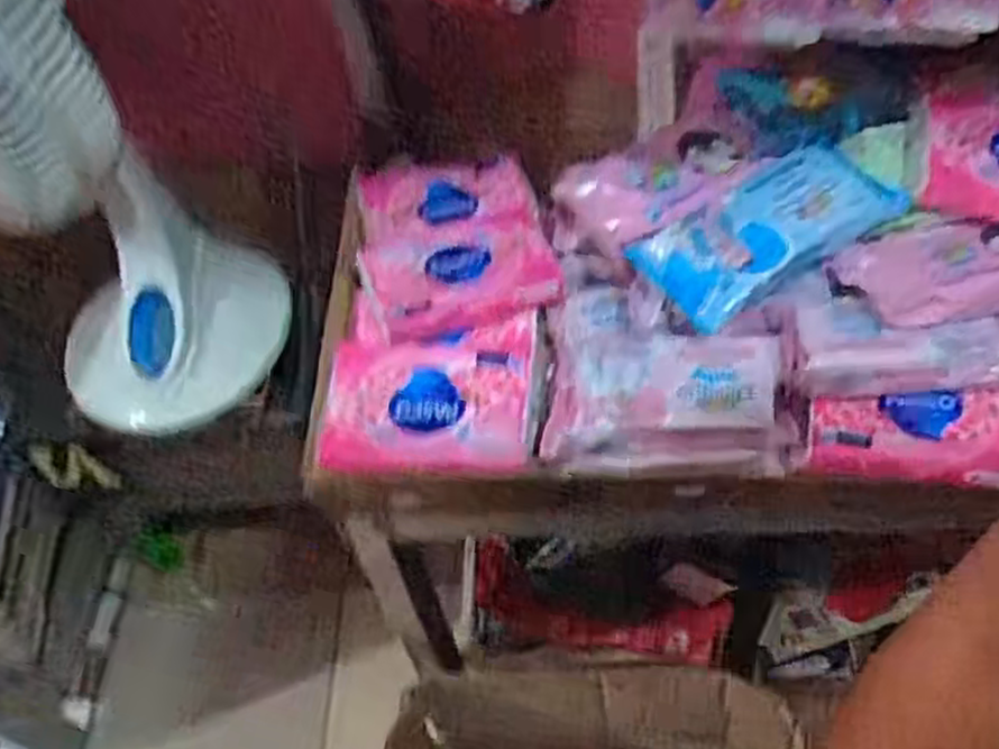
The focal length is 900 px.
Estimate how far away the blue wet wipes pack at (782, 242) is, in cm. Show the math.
Opposite edges: (663, 297), (863, 170)
Physical size ≈ 18.4 cm
Apparent size = √((863 - 663)² + (297 - 170)²) = 237 px
Distance from the camera = focal length · physical size / apparent size = 900 · 18.4 / 237 = 69.9 cm
